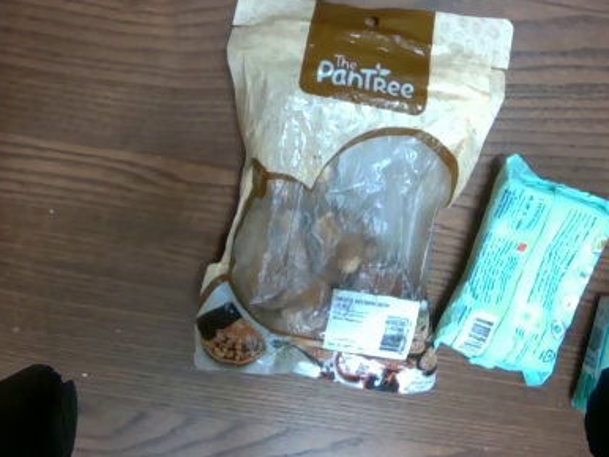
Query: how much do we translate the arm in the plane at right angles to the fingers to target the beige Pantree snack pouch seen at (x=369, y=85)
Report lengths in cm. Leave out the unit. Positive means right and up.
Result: (3.0, 1.3)
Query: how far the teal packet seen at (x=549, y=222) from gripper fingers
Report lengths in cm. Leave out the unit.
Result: 24.1
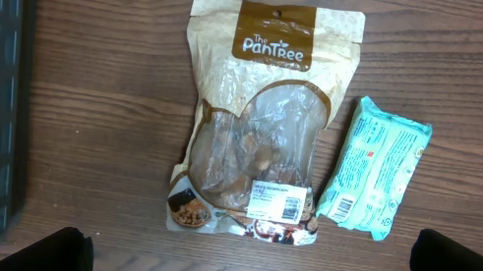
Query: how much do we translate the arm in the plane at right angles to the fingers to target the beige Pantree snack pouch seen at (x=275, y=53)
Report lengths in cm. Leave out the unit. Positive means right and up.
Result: (3.0, 1.3)
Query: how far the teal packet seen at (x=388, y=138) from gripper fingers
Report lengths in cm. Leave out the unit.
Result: 24.1
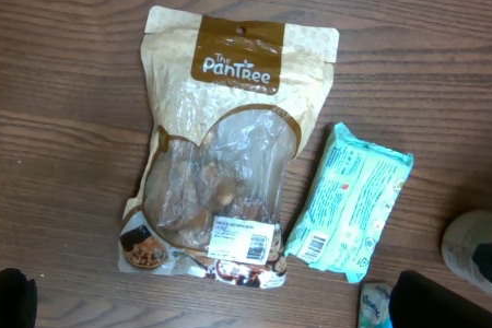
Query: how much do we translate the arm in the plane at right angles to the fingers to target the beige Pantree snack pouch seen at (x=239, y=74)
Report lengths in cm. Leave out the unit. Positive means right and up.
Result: (3.0, 1.3)
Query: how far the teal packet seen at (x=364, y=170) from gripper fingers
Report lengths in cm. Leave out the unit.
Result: 24.1
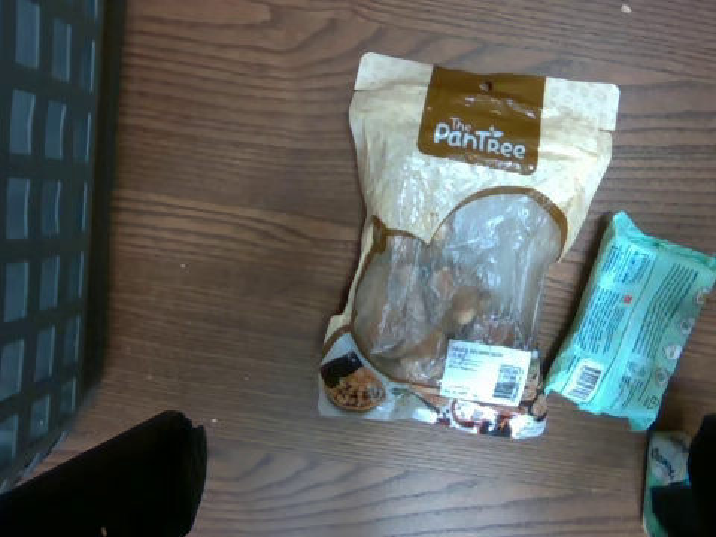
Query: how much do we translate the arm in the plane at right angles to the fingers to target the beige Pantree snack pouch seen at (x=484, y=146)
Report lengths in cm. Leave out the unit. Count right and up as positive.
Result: (3.0, 1.3)
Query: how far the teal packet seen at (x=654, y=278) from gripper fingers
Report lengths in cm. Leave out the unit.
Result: 24.1
